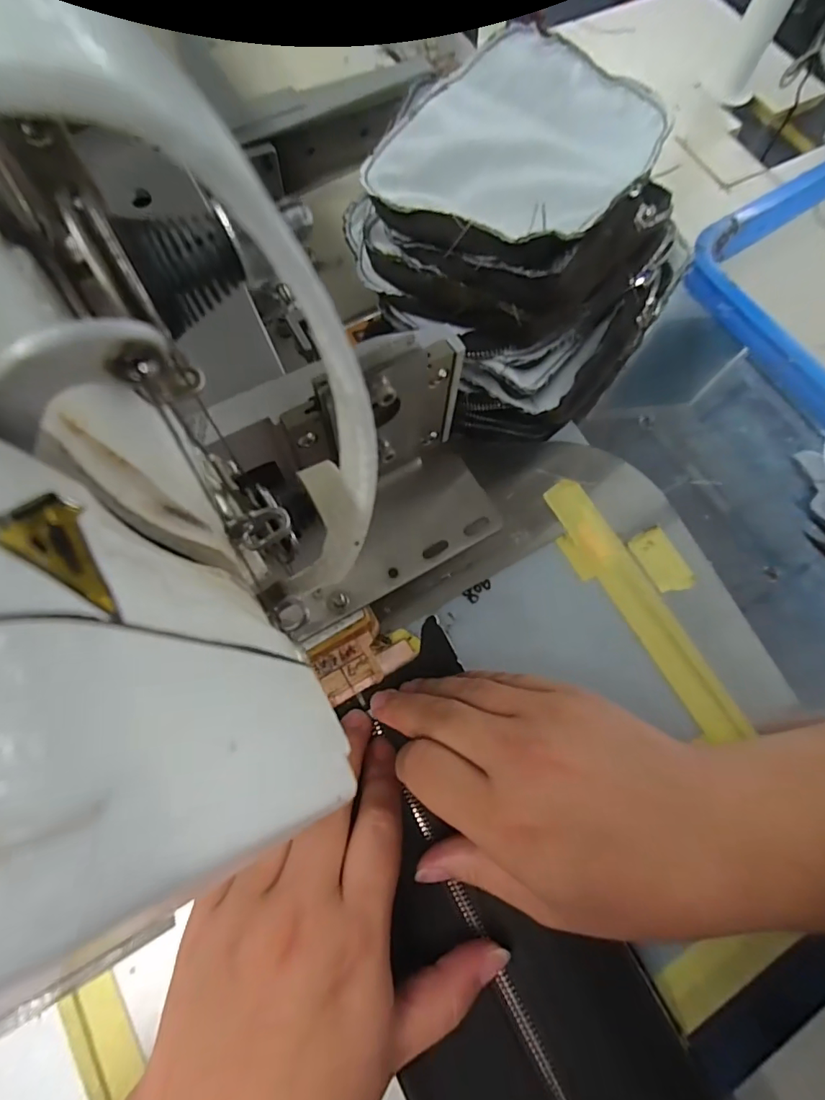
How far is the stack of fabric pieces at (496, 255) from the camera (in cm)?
29.4
